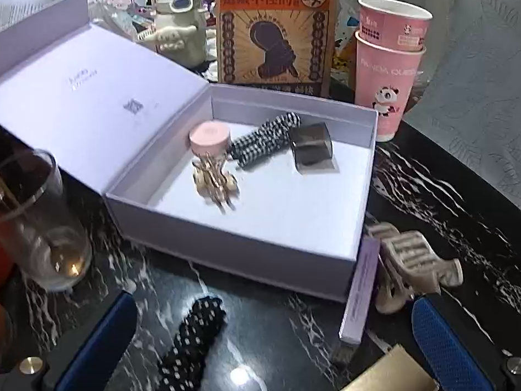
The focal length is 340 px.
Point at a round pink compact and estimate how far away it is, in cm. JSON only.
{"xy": [210, 139], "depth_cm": 39.7}
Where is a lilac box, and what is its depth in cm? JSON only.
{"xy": [87, 96], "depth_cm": 33.2}
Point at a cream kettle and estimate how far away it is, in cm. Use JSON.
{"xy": [176, 36], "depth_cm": 52.6}
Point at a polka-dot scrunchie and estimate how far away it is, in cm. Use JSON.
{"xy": [182, 366], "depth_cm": 21.4}
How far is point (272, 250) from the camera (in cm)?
25.4
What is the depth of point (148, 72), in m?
0.39
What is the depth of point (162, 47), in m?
0.54
